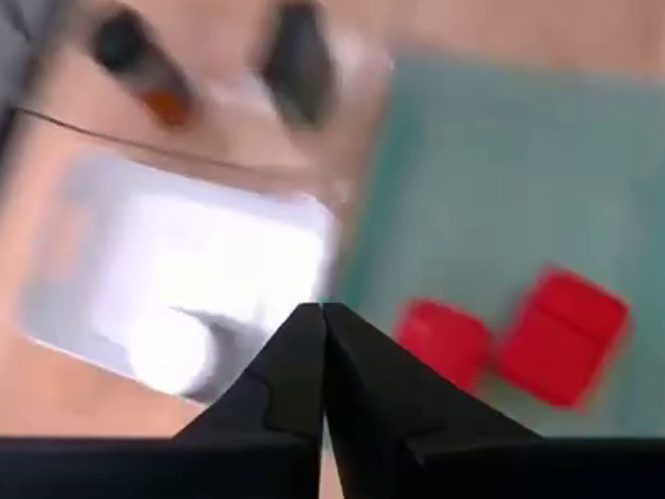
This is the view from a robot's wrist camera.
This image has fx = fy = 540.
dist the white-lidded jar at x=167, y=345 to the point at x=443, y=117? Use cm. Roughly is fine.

26 cm

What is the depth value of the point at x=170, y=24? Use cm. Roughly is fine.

46 cm

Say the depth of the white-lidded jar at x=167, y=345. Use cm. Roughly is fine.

28 cm

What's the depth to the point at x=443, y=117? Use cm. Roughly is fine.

41 cm

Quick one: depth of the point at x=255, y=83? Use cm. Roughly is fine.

43 cm

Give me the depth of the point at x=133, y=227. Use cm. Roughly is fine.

42 cm

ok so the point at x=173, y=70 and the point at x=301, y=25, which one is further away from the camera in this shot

The point at x=173, y=70

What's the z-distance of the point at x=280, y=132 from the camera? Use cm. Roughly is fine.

42 cm

